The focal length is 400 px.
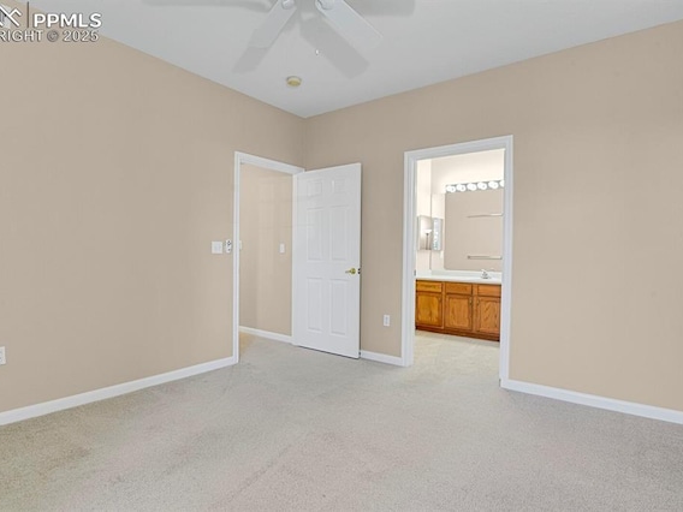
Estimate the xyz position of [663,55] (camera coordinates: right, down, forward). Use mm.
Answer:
(2210, -1377, 2762)

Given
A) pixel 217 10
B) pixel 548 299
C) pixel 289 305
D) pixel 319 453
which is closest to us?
pixel 319 453

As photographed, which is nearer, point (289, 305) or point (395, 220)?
point (395, 220)

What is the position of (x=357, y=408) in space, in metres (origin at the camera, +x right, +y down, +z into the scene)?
(0.12, 1.10, 2.87)

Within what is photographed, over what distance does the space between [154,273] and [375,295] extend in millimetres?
2140

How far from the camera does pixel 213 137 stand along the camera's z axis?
3.73 meters

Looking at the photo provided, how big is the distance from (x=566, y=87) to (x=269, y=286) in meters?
3.73

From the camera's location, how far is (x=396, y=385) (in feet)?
11.1

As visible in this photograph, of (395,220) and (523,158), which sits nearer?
(523,158)

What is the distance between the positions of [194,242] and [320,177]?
1.61 metres

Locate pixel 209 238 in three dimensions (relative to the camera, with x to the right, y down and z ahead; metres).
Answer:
(-1.24, -0.16, 3.72)

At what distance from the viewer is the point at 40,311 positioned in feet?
8.76

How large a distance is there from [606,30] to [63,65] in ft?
12.6

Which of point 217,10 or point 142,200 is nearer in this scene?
point 217,10

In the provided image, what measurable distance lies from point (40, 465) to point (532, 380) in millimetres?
3344

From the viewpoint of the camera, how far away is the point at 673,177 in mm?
2717

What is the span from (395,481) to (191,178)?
2.90 m

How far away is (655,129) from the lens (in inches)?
109

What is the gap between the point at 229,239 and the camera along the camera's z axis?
388 centimetres

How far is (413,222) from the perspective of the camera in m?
3.95

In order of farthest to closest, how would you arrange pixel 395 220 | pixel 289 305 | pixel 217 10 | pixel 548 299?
pixel 289 305 > pixel 395 220 > pixel 548 299 > pixel 217 10

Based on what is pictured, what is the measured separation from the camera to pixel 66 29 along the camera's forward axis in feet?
9.04

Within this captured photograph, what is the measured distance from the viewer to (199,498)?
1789mm
